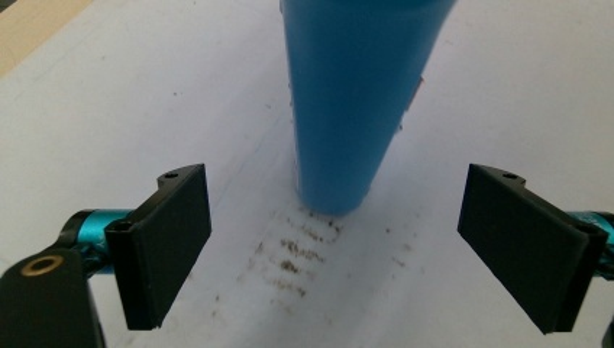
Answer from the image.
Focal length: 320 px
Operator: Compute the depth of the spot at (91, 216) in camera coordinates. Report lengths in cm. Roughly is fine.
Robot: It's 8 cm away.
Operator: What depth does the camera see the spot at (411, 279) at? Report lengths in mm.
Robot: Roughly 183 mm.
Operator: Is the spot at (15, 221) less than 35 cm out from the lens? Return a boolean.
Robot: True
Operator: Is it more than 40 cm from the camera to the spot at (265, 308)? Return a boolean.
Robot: False
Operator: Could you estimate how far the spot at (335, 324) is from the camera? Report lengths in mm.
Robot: Maybe 174 mm.
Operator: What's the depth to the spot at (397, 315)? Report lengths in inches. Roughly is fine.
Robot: I'd say 7 in.
